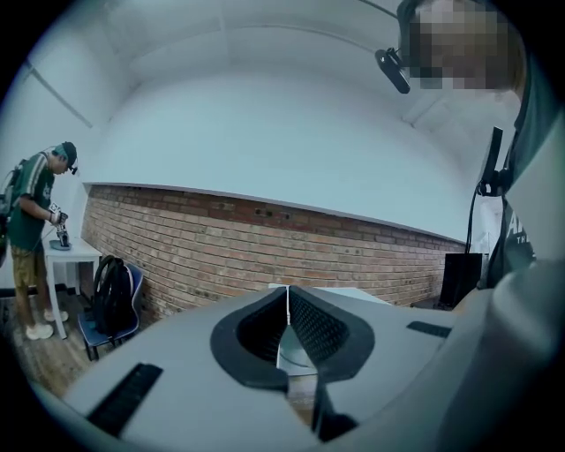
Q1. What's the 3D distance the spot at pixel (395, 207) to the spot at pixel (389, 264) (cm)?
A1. 46.3

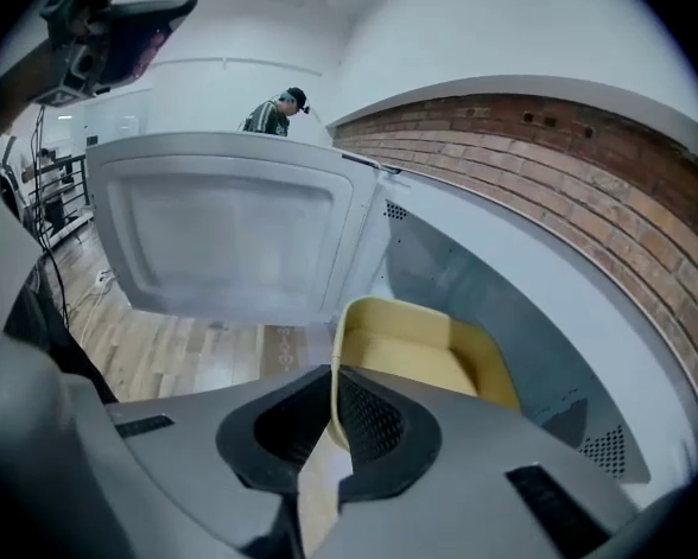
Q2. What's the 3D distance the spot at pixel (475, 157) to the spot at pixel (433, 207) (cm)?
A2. 66.4

